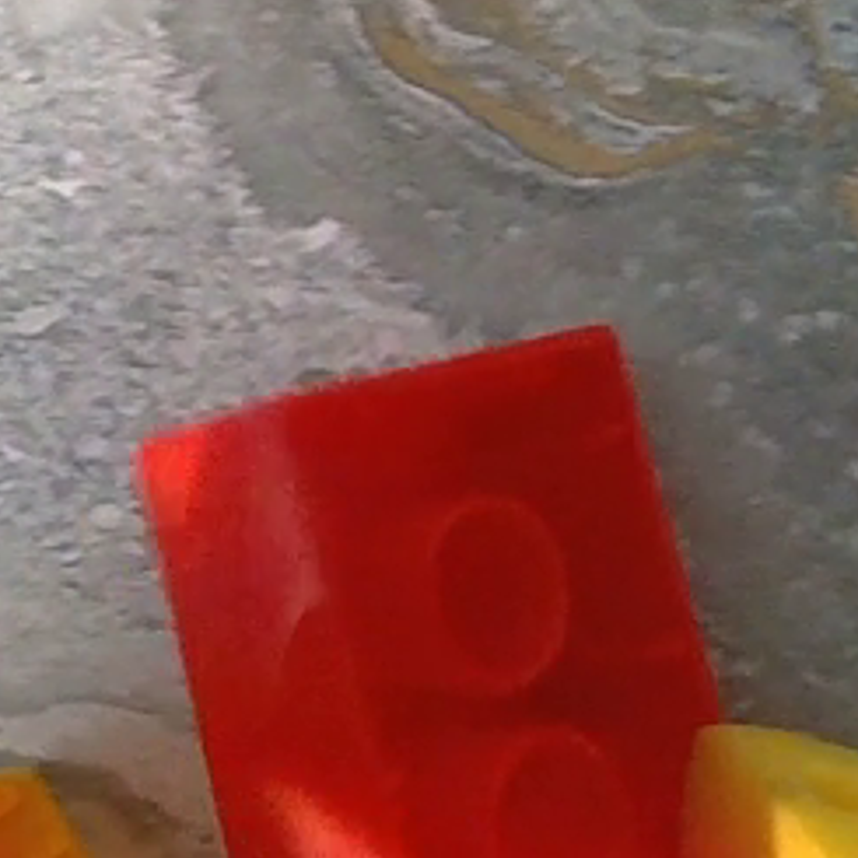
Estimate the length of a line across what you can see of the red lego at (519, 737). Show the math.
Actual span ~ 3.9 cm
Edges: (222, 808), (712, 692)
Apparent span = sqrt((712 - 222)**2 + (808 - 692)**2) = 504 px
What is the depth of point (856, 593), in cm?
10.5
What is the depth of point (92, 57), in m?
0.136
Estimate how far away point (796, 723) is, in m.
0.106
